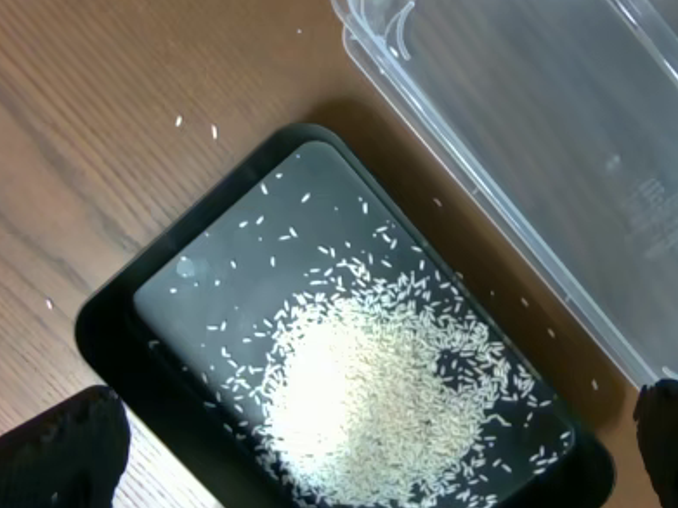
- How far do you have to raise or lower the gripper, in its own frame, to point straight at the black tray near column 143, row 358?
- Down: 6.3 inches.
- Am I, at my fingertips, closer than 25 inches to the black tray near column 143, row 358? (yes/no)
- Yes.
